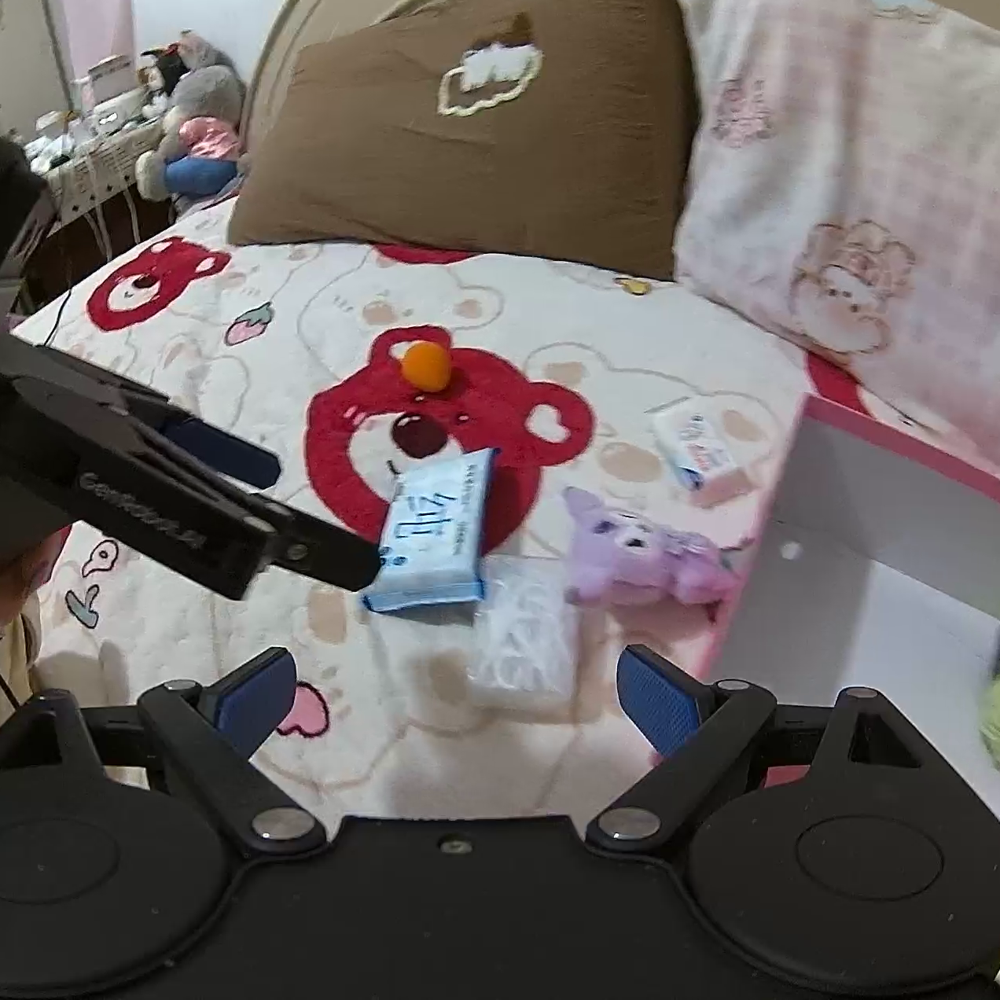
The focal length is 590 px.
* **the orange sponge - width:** 4.2cm
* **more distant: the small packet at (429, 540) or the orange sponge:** the orange sponge
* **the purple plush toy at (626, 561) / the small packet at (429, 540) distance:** 12.1cm
